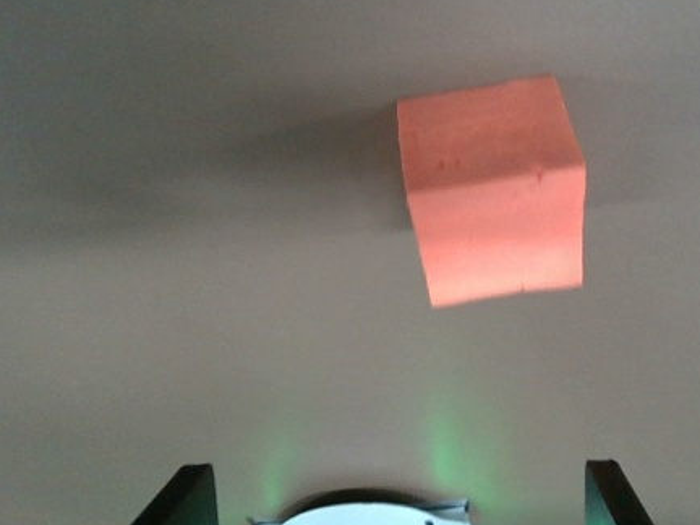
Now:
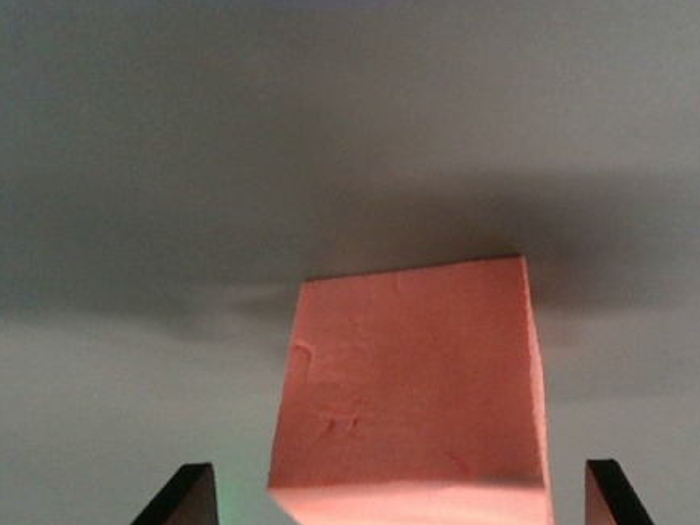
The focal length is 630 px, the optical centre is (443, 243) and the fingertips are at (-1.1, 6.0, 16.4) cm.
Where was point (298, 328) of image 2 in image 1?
[403, 123]
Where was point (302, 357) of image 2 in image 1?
[411, 136]
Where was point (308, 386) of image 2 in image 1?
[420, 149]
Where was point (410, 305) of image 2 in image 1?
[479, 104]
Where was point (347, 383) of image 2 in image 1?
[446, 144]
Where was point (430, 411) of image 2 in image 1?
[503, 148]
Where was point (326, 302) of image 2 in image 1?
[419, 108]
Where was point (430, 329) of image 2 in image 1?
[494, 113]
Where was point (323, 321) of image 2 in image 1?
[420, 118]
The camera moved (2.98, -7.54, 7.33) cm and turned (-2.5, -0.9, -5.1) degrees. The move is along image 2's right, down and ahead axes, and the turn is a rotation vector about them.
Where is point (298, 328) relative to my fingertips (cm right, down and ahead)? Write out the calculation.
Same point in image 1: (403, 123)
Lens distortion: small
Corrected for the turn = (403, 123) rotated by (2.5, 0.9, 5.1) degrees = (425, 92)
Parallax in y = 92 − 328 = -236 px
Pixels from centre = 92 − 243 = -151 px
Depth = (focal length × move down − pixels from centre × move ahead) / parallax = (630 × (-7.54) − (-151) × 7.33) / (-236) = (-4750.2 − (-1106.83)) / (-236) = -3643.37 / (-236) = 15.4 cm
Right of the camera = (x − centre x) × depth / focal length = (298 − 443) × 15.4 / 630 = -3.5 cm
Down from the camera = (y − centre y) × depth / focal length = (328 − 243) × 15.4 / 630 = 2.1 cm
From the fingertips = (right, down, depth) − fingertips = (-3.5, 2.1, 15.4) − (-1.1, 6.0, 16.4) = (-2.4, -3.9, -1.0) cm
Would the fingertips close on that exact spot? no
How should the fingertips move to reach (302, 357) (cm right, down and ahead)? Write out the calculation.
Same point in image 1: (411, 136)
Lens distortion: small
Corrected for the turn = (411, 136) rotated by (2.5, 0.9, 5.1) degrees = (432, 106)
Parallax in y = 106 − 357 = -251 px
Pixels from centre = 106 − 243 = -137 px
Depth = (focal length × move down − pixels from centre × move ahead) / parallax = (630 × (-7.54) − (-137) × 7.33) / (-251) = (-4750.2 − (-1004.21)) / (-251) = -3745.99 / (-251) = 14.9 cm
Right of the camera = (x − centre x) × depth / focal length = (302 − 443) × 14.9 / 630 = -3.3 cm
Down from the camera = (y − centre y) × depth / focal length = (357 − 243) × 14.9 / 630 = 2.7 cm
From the fingertips = (right, down, depth) − fingertips = (-3.3, 2.7, 14.9) − (-1.1, 6.0, 16.4) = (-2.2, -3.3, -1.5) cm
Would the fingertips close on that exact spot? no
